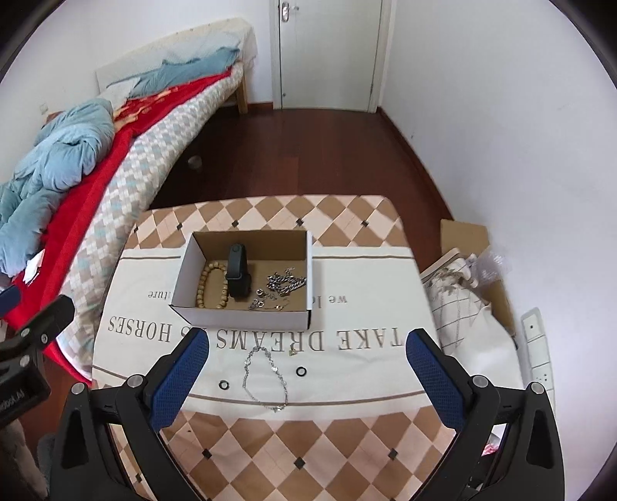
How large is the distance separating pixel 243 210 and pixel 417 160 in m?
1.289

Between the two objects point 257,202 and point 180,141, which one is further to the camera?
point 180,141

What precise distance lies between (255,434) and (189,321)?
0.181m

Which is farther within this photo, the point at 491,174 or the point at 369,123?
the point at 369,123

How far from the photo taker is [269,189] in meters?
1.162

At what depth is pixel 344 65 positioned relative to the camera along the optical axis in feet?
4.820

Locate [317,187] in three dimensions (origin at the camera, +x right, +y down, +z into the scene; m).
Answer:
(0.054, -0.382, 1.179)

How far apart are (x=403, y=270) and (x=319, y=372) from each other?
0.217m

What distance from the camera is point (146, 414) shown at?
0.165 feet

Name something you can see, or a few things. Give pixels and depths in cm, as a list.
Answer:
- cream printed cloth (366, 369): 29.1 cm

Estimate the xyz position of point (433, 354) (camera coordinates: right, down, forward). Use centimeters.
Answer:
(5.2, 3.8, 8.2)

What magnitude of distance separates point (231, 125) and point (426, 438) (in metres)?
2.120

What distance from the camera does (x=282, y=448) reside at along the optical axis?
0.755ft

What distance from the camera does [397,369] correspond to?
0.951ft

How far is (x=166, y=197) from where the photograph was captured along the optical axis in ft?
3.748

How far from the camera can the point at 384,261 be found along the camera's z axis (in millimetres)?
388

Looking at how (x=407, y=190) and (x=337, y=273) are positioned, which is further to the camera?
(x=407, y=190)

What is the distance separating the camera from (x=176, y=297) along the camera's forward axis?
0.273m
